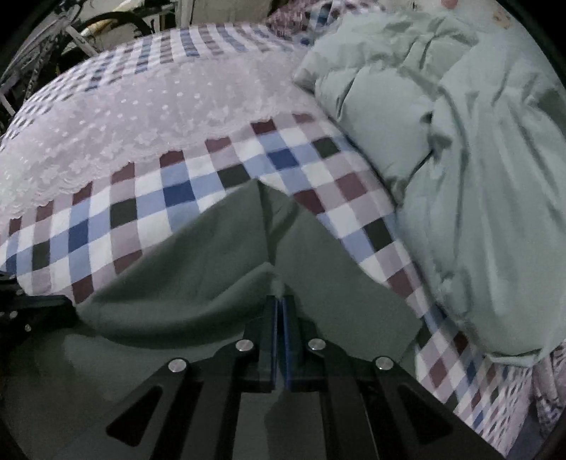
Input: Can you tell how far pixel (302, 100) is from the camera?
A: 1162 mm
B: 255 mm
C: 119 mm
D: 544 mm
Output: B
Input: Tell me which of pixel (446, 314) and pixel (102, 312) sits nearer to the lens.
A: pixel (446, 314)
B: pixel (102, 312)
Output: B
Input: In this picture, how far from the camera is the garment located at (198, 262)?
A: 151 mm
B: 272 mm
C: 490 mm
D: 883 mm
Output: A
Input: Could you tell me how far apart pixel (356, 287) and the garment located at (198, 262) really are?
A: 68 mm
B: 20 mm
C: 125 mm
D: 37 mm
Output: C
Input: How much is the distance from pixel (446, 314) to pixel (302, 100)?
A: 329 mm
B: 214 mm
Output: A
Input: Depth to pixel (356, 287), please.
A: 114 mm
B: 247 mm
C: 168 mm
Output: C
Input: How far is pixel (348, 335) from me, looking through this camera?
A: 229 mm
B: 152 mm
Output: B
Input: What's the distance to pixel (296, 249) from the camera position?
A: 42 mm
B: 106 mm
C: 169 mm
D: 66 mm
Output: C
